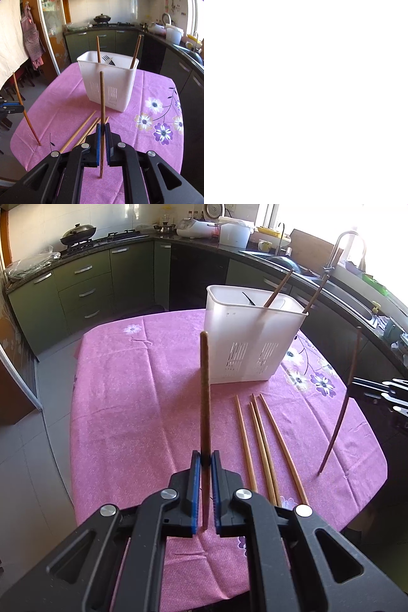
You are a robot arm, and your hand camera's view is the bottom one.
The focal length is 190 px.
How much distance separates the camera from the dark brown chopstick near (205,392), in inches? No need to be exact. 4
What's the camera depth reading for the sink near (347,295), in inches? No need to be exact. 29
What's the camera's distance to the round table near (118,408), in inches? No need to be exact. 11
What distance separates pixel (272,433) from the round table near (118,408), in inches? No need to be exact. 10
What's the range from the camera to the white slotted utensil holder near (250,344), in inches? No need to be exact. 10
